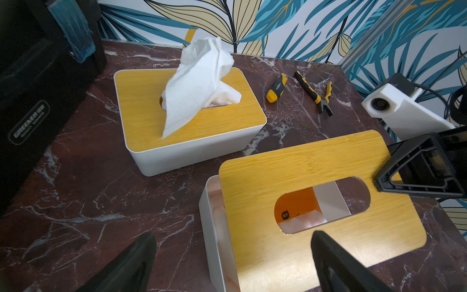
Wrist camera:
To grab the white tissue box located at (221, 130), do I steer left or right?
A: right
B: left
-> B
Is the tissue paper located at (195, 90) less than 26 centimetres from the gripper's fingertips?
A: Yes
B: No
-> A
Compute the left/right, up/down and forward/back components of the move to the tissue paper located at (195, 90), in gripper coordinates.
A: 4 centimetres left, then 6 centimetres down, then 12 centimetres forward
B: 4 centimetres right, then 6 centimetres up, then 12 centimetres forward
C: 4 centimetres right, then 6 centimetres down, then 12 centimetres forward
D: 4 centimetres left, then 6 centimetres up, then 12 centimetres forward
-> D
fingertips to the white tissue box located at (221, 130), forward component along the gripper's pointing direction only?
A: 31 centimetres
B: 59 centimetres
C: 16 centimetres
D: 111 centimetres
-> C
